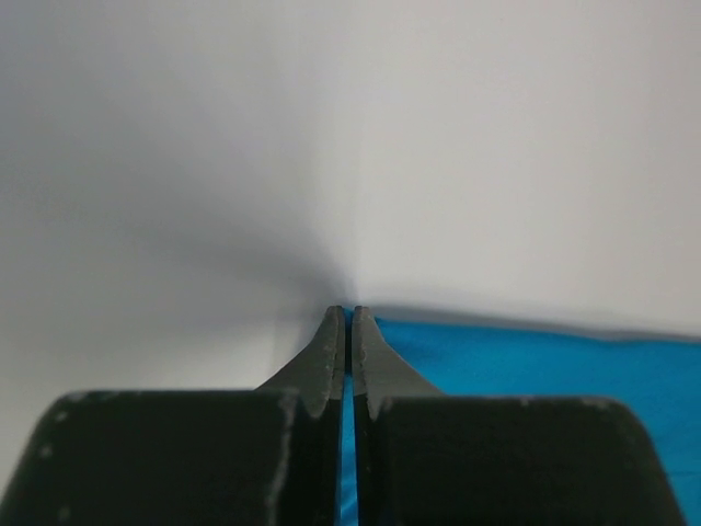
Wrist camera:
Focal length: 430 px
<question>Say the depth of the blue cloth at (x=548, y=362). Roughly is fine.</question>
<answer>Roughly 198 mm</answer>
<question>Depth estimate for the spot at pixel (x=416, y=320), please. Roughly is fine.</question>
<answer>Roughly 170 mm</answer>
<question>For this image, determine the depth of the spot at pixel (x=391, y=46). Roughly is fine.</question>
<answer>Roughly 128 mm</answer>
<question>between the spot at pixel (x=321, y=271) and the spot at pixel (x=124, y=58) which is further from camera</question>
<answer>The spot at pixel (x=321, y=271)</answer>
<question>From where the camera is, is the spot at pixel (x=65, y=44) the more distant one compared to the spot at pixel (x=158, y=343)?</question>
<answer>No</answer>
